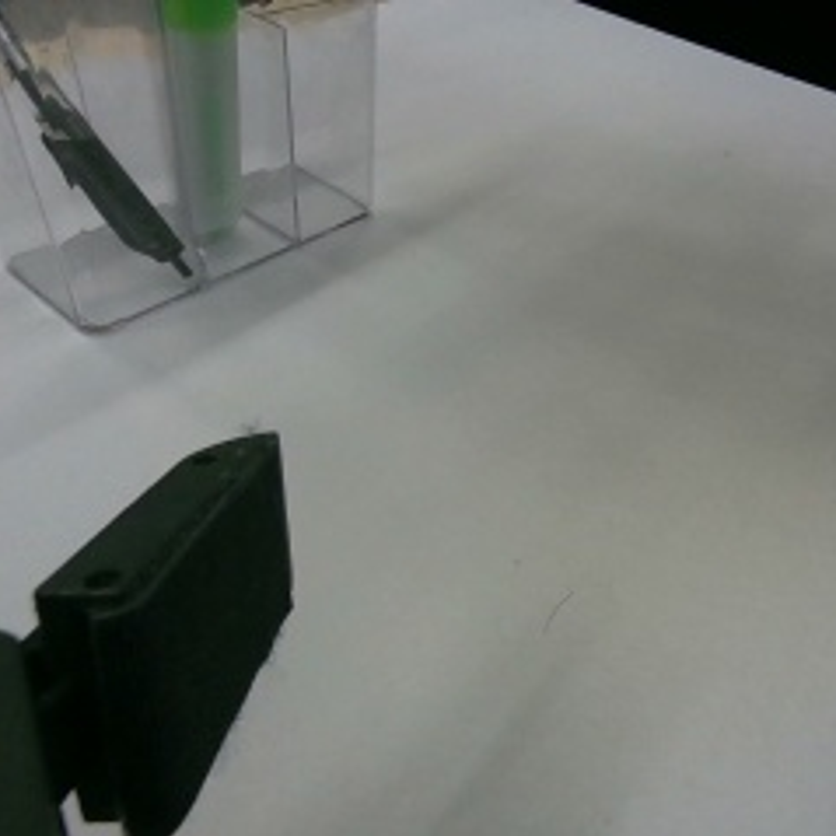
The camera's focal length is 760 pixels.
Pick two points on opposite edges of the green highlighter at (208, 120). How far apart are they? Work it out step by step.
Actual span ≈ 2.0 cm
Opposite edges: (176, 122), (239, 120)
Span in the image = sqrt((239 - 176)^2 + (122 - 120)^2) = 63 px
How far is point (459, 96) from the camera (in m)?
0.427
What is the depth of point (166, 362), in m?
0.239
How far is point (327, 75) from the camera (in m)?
0.260
